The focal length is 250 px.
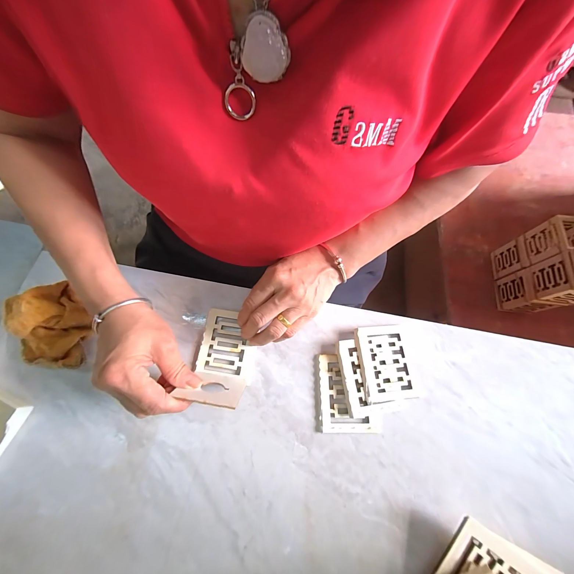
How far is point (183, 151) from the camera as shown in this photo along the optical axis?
18.0cm

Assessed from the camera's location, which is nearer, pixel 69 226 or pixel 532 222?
pixel 69 226

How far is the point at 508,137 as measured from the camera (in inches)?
8.46

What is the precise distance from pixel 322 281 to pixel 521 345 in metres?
0.254

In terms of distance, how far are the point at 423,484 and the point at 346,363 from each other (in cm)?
13.9

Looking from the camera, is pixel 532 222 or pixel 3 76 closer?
pixel 3 76

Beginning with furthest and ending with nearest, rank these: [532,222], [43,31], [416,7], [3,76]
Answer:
[532,222] → [3,76] → [43,31] → [416,7]

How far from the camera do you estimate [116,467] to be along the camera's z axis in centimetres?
26.2

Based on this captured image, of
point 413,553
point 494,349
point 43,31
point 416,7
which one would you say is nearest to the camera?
point 416,7

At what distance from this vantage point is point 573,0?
0.432 feet

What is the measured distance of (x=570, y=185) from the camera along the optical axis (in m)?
0.678

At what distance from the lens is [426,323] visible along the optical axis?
1.030 ft

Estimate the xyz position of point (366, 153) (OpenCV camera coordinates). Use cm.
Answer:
(5.7, -9.6, 18.3)

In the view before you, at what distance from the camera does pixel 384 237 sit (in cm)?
28.3

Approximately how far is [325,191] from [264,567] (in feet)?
1.118

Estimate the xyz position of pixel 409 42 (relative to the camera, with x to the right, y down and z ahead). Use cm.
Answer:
(6.5, -13.1, 13.5)

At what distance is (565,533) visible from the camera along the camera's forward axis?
0.246m

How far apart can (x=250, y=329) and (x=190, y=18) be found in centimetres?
23.4

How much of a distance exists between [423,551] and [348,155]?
0.358 metres

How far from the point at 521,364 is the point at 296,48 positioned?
0.388 meters

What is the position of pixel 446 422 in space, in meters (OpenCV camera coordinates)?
(0.175, 0.149, 0.279)

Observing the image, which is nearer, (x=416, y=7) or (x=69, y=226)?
(x=416, y=7)

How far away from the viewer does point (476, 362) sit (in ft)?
0.982
